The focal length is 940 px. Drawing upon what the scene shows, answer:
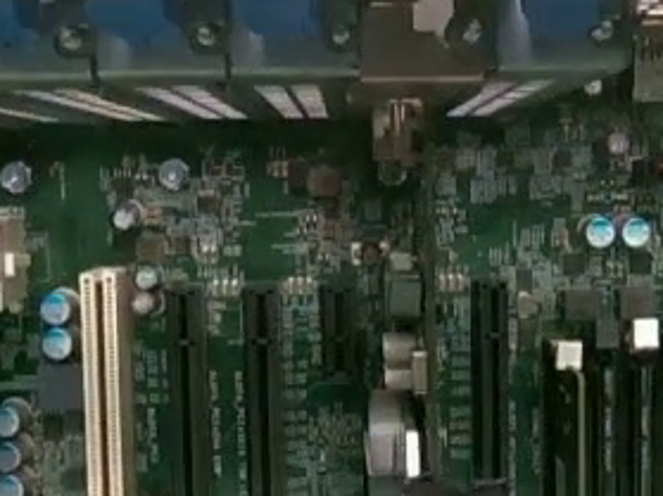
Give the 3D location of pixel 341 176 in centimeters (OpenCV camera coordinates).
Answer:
(0.3, -1.9, 25.2)

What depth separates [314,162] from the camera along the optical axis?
25.3 cm

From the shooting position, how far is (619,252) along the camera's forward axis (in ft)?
0.828

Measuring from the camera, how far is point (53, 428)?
10.16 inches

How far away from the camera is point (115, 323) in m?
0.244

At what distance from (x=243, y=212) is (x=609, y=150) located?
0.100m

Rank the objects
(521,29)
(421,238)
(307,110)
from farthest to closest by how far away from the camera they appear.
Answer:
(421,238) > (307,110) > (521,29)

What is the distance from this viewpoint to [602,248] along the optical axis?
0.252 m

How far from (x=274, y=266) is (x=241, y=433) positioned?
46mm

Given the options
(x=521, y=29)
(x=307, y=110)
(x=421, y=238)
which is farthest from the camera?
(x=421, y=238)

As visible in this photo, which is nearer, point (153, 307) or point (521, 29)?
point (521, 29)

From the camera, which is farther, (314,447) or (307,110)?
(314,447)

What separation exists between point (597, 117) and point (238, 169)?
98mm

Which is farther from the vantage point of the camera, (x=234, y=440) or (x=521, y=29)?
(x=234, y=440)

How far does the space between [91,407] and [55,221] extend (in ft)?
0.165

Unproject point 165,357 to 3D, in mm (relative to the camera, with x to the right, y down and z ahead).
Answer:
(-44, 29, 257)

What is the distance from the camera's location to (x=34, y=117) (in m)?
0.220

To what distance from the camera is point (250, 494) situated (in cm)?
25.8

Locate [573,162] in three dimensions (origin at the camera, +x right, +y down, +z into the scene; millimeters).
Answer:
(66, -23, 251)

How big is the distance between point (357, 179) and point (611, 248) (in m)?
0.072

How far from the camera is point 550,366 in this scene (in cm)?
24.8

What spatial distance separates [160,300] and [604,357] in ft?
0.388

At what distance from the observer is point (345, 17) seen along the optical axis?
142 millimetres
